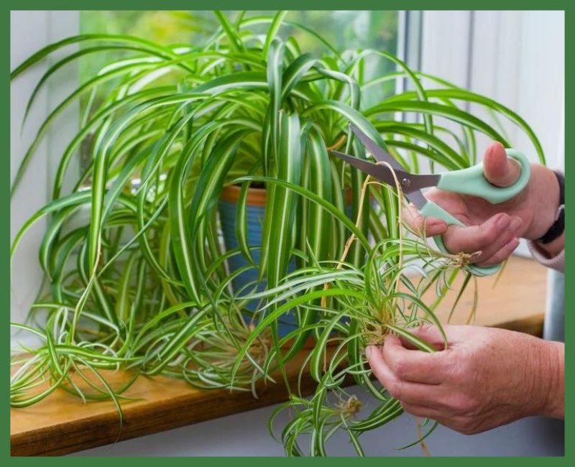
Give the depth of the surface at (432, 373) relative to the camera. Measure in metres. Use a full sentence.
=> The surface at (432, 373) lies at roughly 1.12 m from the camera.
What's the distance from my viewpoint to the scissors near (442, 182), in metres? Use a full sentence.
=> In this image, the depth of the scissors near (442, 182) is roughly 1.22 m.
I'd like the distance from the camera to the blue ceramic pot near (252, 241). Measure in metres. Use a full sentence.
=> The blue ceramic pot near (252, 241) has a depth from the camera of 1.42 m.
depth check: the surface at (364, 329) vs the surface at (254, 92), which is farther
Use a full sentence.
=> Of the surface at (364, 329) and the surface at (254, 92), the one sitting further away is the surface at (254, 92).
